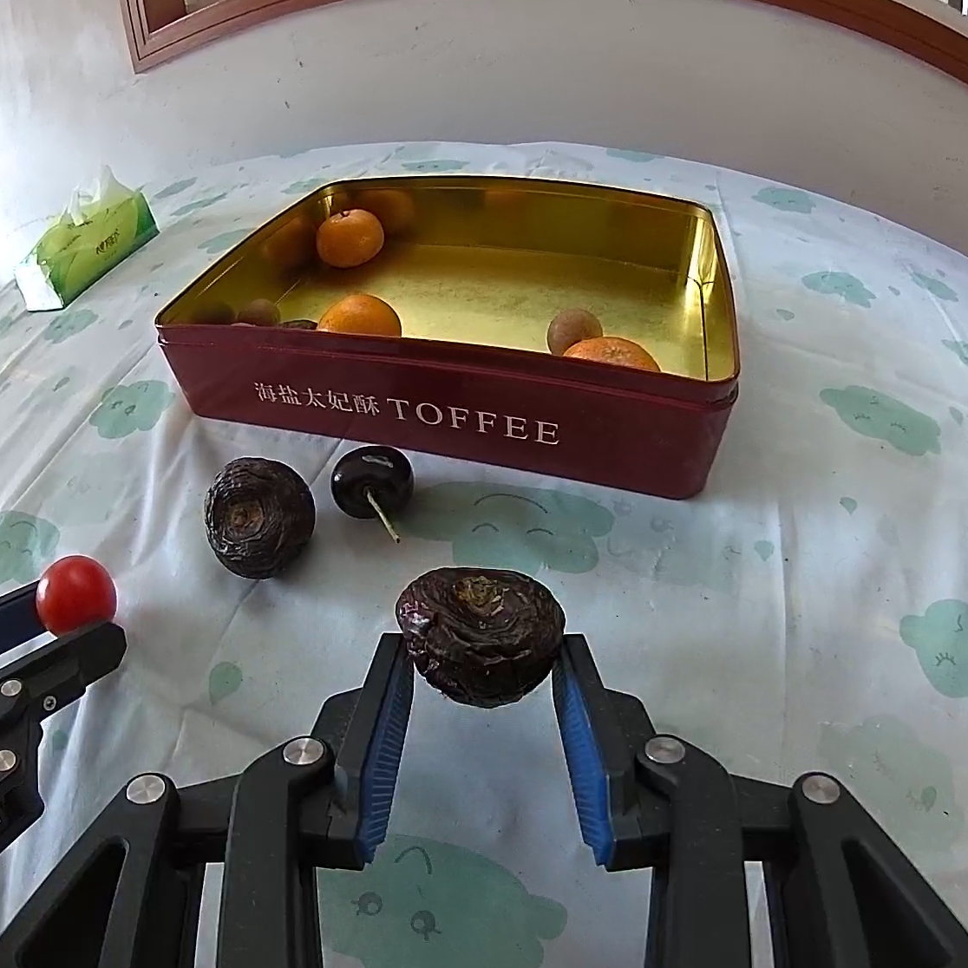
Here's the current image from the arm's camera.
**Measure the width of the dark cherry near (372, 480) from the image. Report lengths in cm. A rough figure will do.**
Approximately 3 centimeters.

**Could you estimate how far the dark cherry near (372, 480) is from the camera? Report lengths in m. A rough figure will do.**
0.17 meters.

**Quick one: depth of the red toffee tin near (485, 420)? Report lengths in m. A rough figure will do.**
It's about 0.18 meters away.

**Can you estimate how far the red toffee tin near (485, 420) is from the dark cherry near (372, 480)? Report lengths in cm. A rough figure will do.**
The distance is about 4 centimeters.

